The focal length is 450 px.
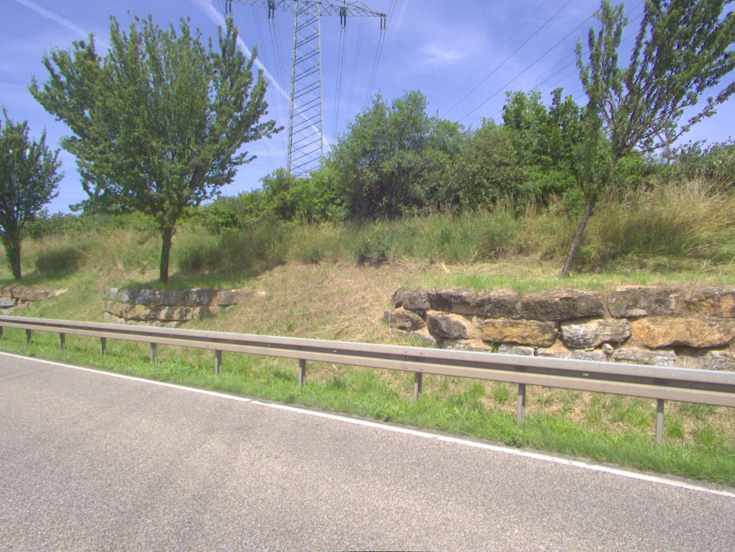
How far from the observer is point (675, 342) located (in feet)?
19.7

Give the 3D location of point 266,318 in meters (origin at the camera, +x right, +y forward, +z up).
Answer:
(-2.50, 11.26, -1.01)

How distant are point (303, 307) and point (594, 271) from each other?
21.4 ft

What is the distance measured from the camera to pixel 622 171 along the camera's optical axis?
10.5m

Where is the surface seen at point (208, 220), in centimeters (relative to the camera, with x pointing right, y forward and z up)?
(-645, 1858, 218)

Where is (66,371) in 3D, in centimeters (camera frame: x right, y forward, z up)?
(-556, 847, -170)

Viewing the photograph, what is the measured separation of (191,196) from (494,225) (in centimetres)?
782

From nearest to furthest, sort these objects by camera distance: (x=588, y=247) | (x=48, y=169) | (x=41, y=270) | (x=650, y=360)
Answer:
1. (x=650, y=360)
2. (x=588, y=247)
3. (x=48, y=169)
4. (x=41, y=270)

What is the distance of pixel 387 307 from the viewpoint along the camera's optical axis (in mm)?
9511

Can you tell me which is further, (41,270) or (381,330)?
(41,270)

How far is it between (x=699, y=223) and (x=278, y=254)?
10819 millimetres

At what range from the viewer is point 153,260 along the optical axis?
1799 cm

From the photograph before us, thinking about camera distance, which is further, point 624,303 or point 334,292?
point 334,292

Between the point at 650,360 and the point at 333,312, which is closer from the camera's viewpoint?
the point at 650,360

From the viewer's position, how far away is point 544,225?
33.8ft

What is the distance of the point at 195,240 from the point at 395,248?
31.0 ft

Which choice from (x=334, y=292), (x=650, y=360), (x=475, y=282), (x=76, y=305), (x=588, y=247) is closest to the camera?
(x=650, y=360)

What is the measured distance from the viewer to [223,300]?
40.8 ft

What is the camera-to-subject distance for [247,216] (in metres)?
17.8

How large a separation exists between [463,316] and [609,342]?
228cm

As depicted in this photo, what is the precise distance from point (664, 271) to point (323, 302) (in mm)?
7157

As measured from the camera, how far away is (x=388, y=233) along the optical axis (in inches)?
499

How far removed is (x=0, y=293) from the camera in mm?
19816
